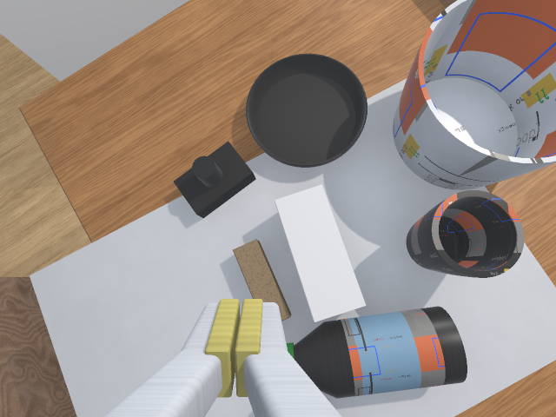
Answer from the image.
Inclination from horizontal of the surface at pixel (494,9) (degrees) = 87
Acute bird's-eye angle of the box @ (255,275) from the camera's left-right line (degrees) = 66
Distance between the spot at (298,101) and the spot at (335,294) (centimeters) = 19.0
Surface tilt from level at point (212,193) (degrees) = 0
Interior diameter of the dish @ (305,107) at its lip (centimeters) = 10.9
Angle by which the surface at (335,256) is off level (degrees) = 0
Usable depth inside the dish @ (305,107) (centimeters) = 2.0
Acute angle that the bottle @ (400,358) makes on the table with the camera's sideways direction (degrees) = 8
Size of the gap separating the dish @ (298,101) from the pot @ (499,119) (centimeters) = 2.6
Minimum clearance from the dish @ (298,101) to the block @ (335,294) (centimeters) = 2.6
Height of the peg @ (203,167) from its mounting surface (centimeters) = 2.8
